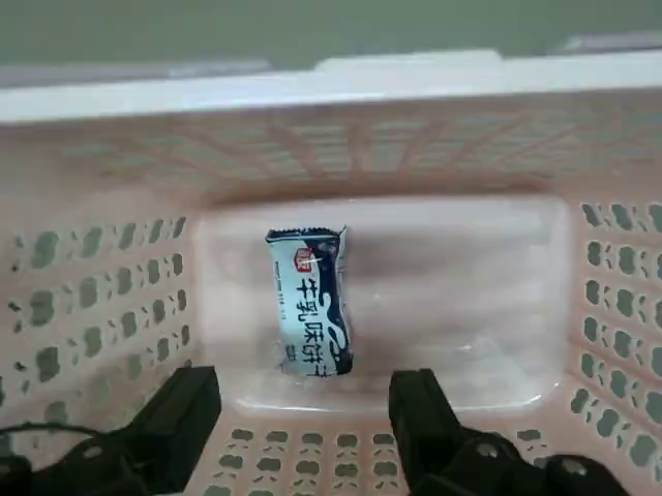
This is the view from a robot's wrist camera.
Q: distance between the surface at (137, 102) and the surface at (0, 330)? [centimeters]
9.9 centimeters
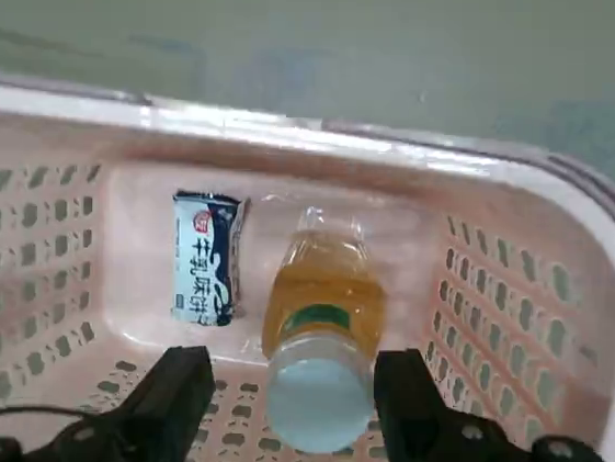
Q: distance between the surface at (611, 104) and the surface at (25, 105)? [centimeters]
32.9 centimeters
